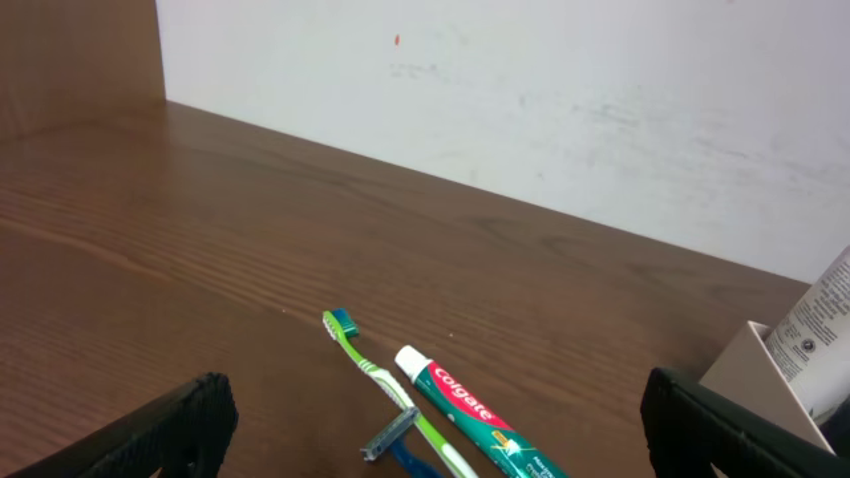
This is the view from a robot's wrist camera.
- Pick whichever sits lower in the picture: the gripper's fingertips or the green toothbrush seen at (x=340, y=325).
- the gripper's fingertips
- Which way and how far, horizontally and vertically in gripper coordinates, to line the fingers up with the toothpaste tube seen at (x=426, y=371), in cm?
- left 0.1 centimeters and down 13.7 centimeters
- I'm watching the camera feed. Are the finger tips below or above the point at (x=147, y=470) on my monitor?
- above
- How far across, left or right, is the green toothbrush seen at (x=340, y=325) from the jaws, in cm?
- left 6.6 centimeters
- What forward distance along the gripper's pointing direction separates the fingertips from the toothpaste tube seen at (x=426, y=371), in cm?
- 15.4 centimeters
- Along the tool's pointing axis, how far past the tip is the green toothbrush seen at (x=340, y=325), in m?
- 0.194 meters
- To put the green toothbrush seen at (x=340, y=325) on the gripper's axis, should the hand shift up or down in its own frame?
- down
